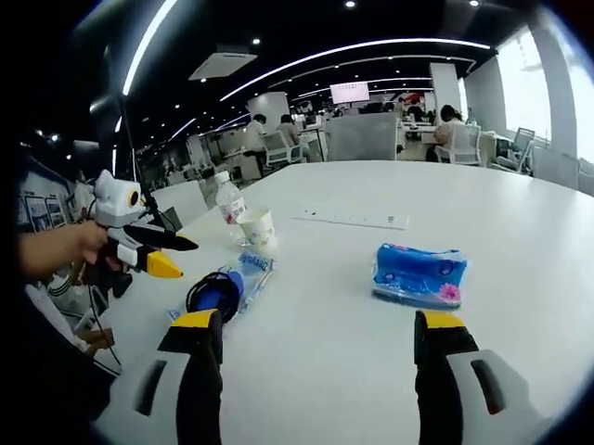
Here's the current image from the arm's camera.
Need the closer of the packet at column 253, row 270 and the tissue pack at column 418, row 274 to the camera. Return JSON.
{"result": "tissue pack"}
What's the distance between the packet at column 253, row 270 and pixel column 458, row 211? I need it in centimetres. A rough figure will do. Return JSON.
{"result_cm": 50}
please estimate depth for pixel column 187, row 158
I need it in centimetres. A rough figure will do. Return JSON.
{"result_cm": 463}
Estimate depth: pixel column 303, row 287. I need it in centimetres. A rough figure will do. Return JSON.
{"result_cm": 31}
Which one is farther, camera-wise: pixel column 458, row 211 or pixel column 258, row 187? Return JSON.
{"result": "pixel column 258, row 187"}
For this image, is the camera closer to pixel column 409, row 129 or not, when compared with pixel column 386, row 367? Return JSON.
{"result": false}
